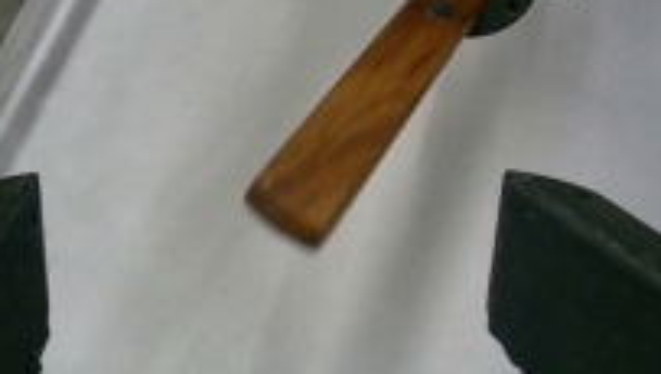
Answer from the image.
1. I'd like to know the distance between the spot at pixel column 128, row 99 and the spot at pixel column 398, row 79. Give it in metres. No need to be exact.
Around 0.11 metres
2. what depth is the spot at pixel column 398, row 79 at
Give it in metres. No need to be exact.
Around 0.14 metres
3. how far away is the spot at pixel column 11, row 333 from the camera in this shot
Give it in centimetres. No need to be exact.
Around 8 centimetres
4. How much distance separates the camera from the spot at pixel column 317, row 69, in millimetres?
Around 217 millimetres
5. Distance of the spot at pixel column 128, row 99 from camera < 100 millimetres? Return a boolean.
False
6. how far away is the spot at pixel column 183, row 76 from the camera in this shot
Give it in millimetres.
Around 214 millimetres
